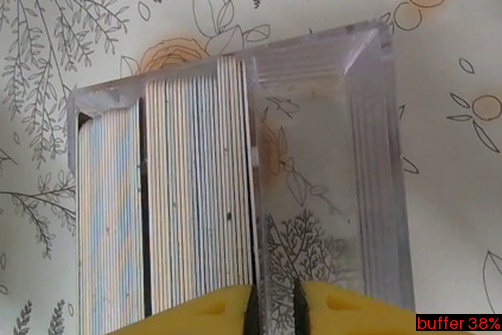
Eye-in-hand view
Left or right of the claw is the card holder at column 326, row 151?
To reach the card holder at column 326, row 151, the hand has to go right.

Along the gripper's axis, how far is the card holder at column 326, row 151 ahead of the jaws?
The card holder at column 326, row 151 lies ahead of the gripper tips, along the gripper axis, by 7.2cm.

